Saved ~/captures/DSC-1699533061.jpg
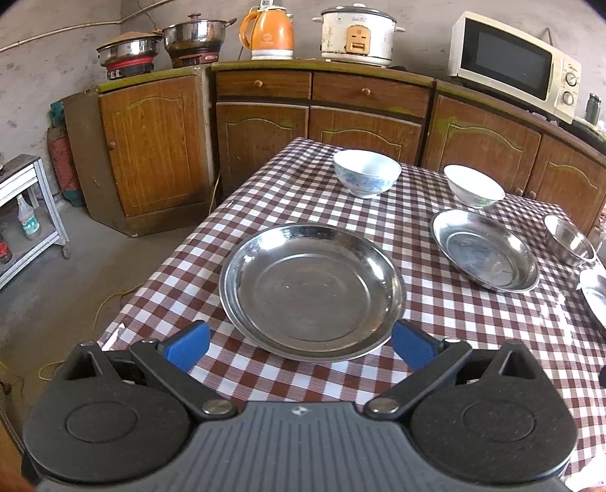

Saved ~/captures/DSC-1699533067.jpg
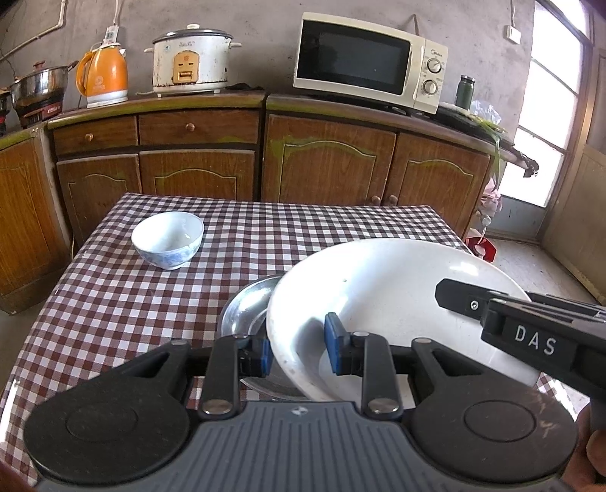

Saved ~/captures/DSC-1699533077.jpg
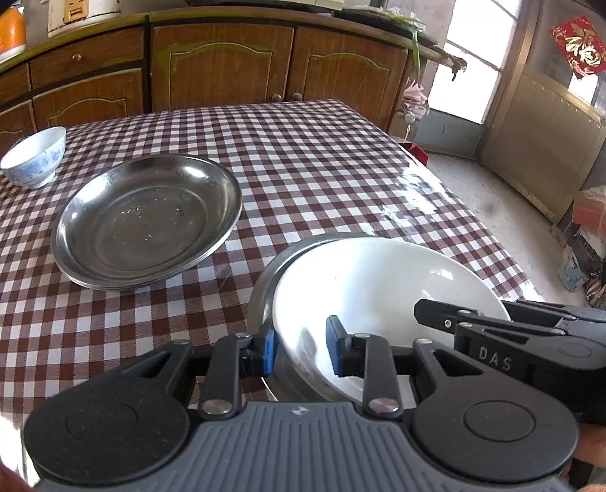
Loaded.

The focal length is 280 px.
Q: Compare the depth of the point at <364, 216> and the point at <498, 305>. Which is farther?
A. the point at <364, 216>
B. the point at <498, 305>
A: A. the point at <364, 216>
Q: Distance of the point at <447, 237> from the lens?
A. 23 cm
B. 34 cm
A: B. 34 cm
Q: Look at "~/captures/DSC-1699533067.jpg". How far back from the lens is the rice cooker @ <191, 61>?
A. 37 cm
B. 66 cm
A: B. 66 cm
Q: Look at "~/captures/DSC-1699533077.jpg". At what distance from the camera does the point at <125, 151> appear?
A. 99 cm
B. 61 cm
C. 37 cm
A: C. 37 cm
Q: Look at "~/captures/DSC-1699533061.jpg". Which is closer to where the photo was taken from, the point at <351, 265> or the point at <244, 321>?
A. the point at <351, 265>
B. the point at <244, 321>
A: B. the point at <244, 321>
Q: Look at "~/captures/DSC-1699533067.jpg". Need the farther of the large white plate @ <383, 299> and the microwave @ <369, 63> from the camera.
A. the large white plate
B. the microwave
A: B. the microwave
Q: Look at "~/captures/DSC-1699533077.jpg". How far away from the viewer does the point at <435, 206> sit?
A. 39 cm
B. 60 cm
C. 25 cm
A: A. 39 cm
